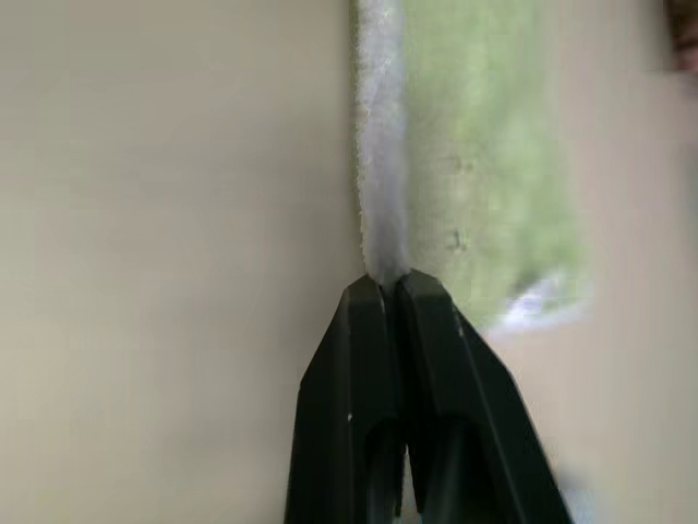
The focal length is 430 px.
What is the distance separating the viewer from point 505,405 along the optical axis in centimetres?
6.1

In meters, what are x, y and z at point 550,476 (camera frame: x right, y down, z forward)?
(0.027, 0.028, 0.055)

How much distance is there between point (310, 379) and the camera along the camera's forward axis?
0.065 metres

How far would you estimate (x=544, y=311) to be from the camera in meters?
0.193

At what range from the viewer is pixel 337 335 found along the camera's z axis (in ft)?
0.234

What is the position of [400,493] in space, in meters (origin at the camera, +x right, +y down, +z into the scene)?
(0.009, 0.037, 0.067)

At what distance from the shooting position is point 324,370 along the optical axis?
0.066m

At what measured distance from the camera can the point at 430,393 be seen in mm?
60

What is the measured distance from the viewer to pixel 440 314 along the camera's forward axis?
7.1 cm

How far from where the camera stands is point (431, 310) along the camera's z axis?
0.072 meters

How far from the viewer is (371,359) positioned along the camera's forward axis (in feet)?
0.212
